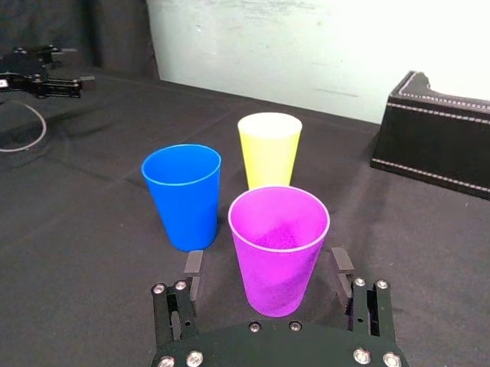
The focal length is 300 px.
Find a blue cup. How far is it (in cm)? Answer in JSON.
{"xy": [184, 195], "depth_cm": 22.3}
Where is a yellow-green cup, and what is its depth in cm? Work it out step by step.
Pixel: (269, 149)
Edges: (242, 152), (298, 146)
Size in the image = sqrt((298 - 242)^2 + (152 - 146)^2) = 56 px
Physical size ≈ 5.6 cm
Depth = focal length * physical size / size in the image = 300 * 5.6 / 56 = 30.0 cm
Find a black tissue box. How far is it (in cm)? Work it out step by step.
Pixel: (440, 146)
Edges: (428, 183), (453, 96)
Size in the image = sqrt((453 - 428)^2 + (183 - 96)^2) = 91 px
Physical size ≈ 9.9 cm
Depth = focal length * physical size / size in the image = 300 * 9.9 / 91 = 32.6 cm
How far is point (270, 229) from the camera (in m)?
0.239
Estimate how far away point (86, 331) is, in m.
0.212
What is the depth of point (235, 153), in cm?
42.3
